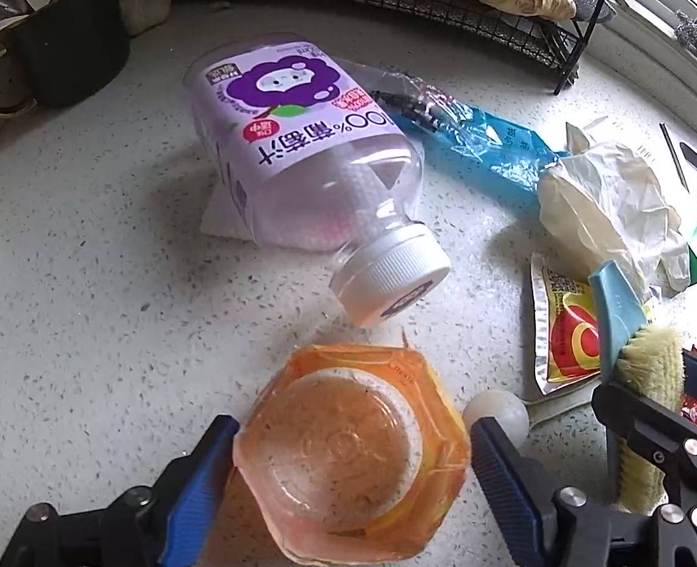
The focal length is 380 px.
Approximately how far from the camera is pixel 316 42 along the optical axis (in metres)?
0.232

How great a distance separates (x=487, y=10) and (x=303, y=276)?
0.244m

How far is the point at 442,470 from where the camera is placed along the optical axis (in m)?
0.077

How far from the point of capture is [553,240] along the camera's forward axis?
178 millimetres

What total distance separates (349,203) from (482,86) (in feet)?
0.623

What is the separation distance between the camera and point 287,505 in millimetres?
76

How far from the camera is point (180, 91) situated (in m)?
0.201

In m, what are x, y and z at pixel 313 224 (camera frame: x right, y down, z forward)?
(-0.011, -0.019, 0.122)

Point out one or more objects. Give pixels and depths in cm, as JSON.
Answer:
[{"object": "yellow sachet", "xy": [561, 330], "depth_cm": 15.0}, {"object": "crumpled orange plastic cup", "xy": [354, 459], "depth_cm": 7.9}, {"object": "crumpled cream glove", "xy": [610, 203], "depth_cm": 14.7}, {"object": "toppled grape juice bottle", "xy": [298, 166], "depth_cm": 11.2}, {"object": "blue wrapper", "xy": [487, 141], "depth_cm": 18.6}]

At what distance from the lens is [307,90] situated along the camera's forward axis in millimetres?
125

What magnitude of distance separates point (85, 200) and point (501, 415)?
0.226m

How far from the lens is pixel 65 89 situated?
0.180 metres

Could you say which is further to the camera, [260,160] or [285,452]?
[260,160]

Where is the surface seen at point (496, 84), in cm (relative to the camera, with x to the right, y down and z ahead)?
(10.7, -14.8, 23.5)

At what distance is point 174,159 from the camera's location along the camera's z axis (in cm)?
17.7

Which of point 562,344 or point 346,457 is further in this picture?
point 562,344

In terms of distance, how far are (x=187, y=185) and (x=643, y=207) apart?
23.5 cm

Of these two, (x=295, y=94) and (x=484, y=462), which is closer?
(x=484, y=462)
